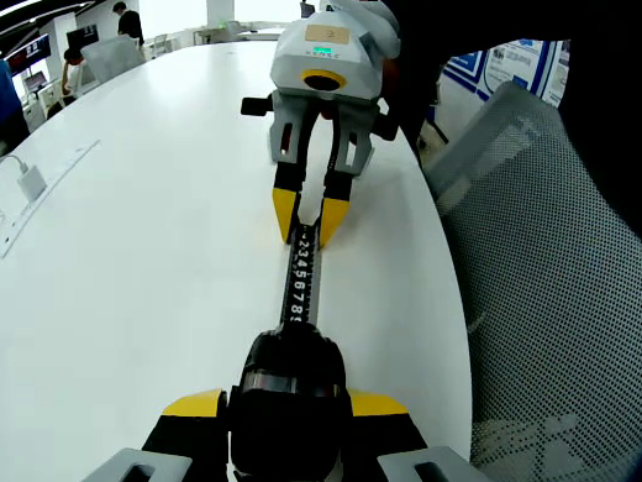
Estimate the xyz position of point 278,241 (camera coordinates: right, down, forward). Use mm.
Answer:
(-39, 0, 239)

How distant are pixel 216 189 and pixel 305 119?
0.14 meters

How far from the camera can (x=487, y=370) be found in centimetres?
18.6

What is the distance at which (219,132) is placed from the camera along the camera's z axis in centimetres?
36.8

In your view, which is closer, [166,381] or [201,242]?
[166,381]

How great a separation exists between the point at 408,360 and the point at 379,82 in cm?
20.1

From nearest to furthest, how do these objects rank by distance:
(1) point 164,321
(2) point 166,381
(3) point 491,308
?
(2) point 166,381 → (1) point 164,321 → (3) point 491,308

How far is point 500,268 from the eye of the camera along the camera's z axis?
0.22 meters

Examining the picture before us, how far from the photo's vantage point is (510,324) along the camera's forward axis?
18.7 centimetres

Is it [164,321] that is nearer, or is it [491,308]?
[164,321]

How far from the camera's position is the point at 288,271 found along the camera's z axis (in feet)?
0.70

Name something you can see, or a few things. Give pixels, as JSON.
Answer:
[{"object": "mesh chair", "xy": [547, 298]}]

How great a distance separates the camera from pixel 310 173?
1.034 feet

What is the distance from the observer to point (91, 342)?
0.468 ft

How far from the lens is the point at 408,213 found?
294mm

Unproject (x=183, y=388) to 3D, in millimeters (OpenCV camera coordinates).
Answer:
(-94, 101, 142)

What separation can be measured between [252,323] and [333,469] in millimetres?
122

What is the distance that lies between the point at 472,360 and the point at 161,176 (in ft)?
1.35
